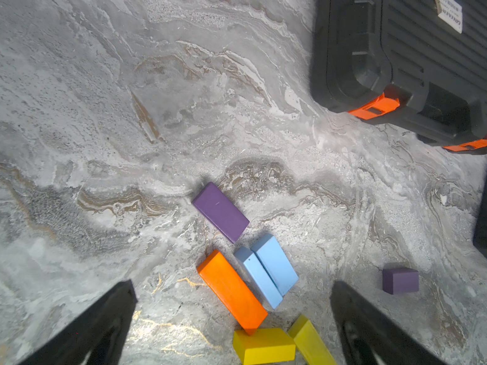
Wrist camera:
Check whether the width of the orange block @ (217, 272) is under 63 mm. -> yes
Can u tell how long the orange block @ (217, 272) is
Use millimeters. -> 91 mm
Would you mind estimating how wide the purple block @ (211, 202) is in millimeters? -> 28 mm
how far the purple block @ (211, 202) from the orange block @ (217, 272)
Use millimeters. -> 66 mm
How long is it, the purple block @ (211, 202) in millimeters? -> 60 mm
